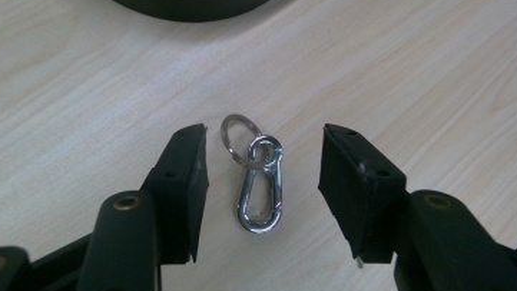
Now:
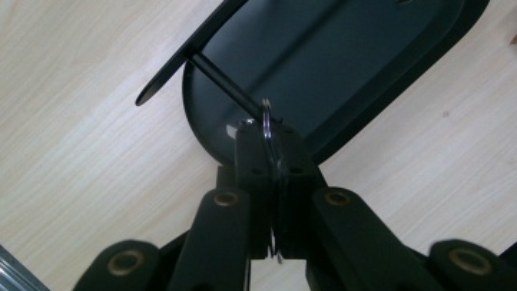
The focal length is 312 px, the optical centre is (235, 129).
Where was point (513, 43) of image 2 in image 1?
out of view
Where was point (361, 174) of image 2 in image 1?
[329, 56]
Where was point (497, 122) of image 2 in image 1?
[508, 17]
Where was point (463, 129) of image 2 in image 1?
[467, 18]
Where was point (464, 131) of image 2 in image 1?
[469, 20]
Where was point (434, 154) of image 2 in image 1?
[433, 45]
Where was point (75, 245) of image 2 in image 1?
out of view
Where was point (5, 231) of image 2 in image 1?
out of view
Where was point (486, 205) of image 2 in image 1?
[509, 138]
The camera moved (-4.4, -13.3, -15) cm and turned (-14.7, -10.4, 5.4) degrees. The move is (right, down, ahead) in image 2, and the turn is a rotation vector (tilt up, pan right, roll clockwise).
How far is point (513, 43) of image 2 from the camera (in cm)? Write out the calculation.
Match in image 1: out of view, so can't triangulate
Depth by eye ≈ 28.4 cm
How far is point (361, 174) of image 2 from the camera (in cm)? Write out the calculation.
Match in image 1: (329, 56)
Lens distortion: small
With the camera's turn undone = (329, 56) rotated by (14.7, 10.4, -5.4) degrees = (397, -60)
Parallax in y = -60 − 174 = -234 px
Pixels from centre = -60 − 129 = -189 px
Depth = (focal length × move down − pixels from centre × move ahead) / parallax = (312 × (-13.3) − (-189) × (-15)) / (-234) = (-4149.6 − 2835) / (-234) = -6984.6 / (-234) = 29.8 cm
